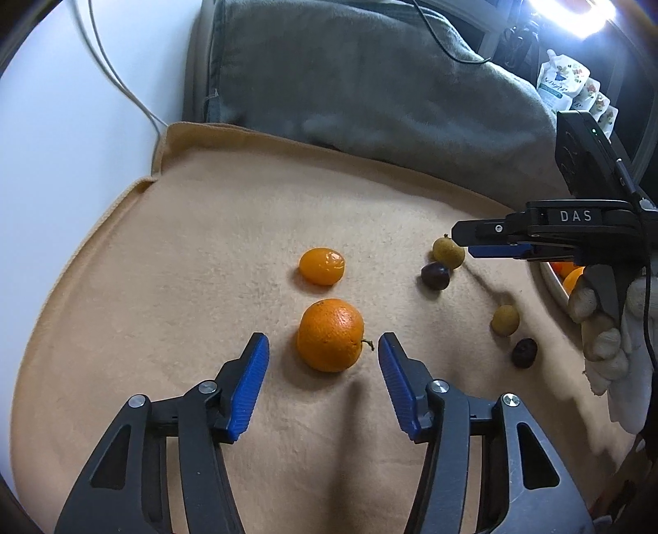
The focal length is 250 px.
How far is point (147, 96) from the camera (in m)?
0.139
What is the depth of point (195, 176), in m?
0.203
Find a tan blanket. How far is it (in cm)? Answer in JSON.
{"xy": [206, 255], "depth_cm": 15.4}
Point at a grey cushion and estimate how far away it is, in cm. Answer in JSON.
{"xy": [370, 82], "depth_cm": 19.6}
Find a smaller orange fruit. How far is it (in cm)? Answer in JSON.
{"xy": [322, 266], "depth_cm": 15.3}
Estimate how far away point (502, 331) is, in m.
0.159
